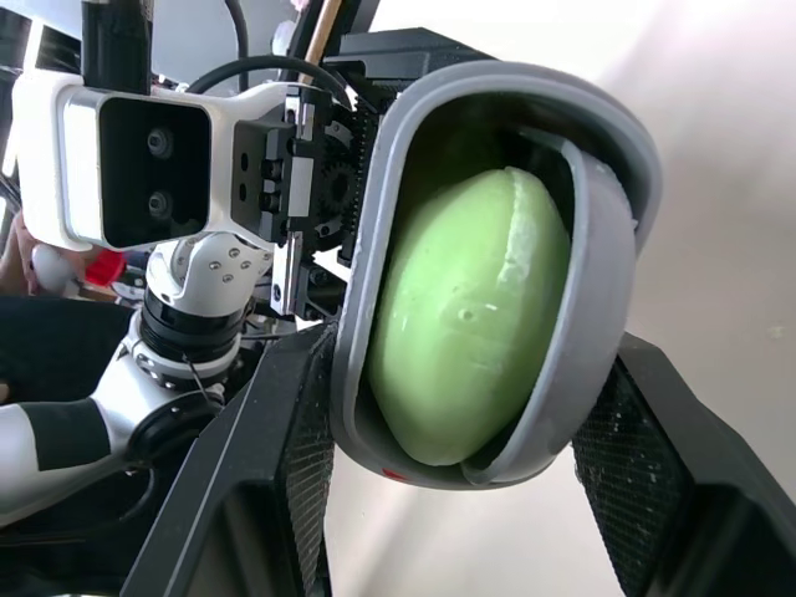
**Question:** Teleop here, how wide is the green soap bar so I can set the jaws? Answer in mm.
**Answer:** 23 millimetres.

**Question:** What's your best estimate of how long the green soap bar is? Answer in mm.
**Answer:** 44 millimetres.

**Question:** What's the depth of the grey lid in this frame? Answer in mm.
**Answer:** 60 millimetres.

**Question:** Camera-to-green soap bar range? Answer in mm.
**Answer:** 60 millimetres.

